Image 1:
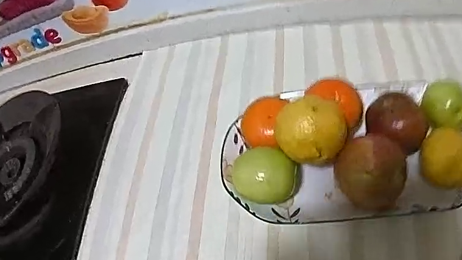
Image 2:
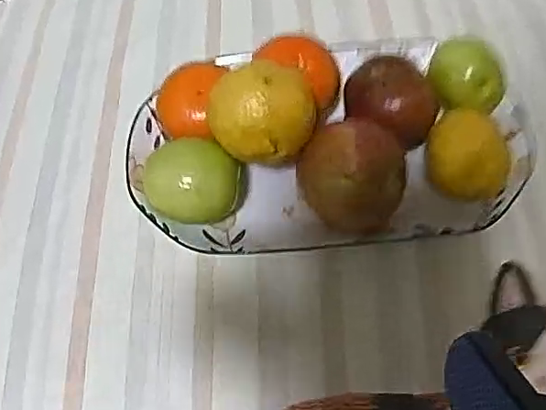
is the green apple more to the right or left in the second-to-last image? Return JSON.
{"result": "right"}
